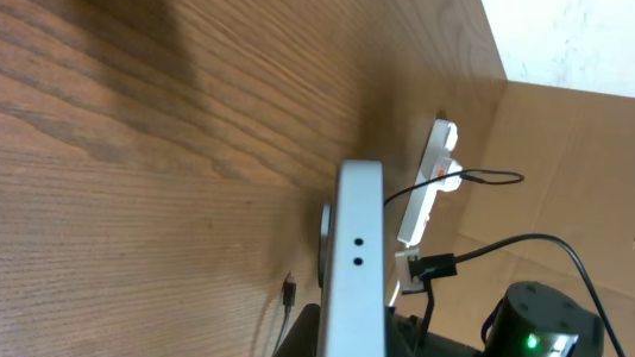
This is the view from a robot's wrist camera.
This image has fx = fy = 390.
Q: Relative to the surface at (137, 93), how far back does the surface at (458, 87) sit, in inches?
A: 17.8
Q: Could you tell me how far apart the surface at (458, 87) and the surface at (402, 287) really are, in inches?
A: 17.8
Q: What's the range from the camera to the surface at (402, 287), in inches?
A: 13.4
Q: the camera and the surface at (264, 23) more than 5 inches apart?
A: yep
Q: Assess if the surface at (360, 49) is at a larger distance from the camera than the surface at (101, 217).
A: yep
Q: How far off is the surface at (236, 151) from whoever took this picture, in inches?
A: 11.3
